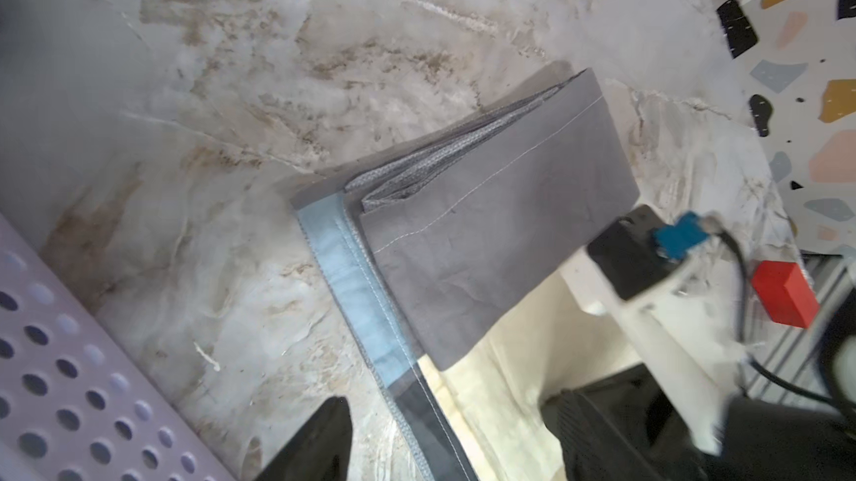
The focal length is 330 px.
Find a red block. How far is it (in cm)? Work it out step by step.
Position in the image: (781, 286)
Opposite edges: (767, 260), (804, 327)
Apparent size = √((804 − 767)² + (327 − 260)²) = 77 px
Physical size ≈ 7.1 cm
Depth = focal length × physical size ÷ apparent size = 330 × 7.1 ÷ 77 = 30.4 cm
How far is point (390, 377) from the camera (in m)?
0.195
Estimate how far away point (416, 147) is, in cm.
20.6
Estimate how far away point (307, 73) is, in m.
0.185
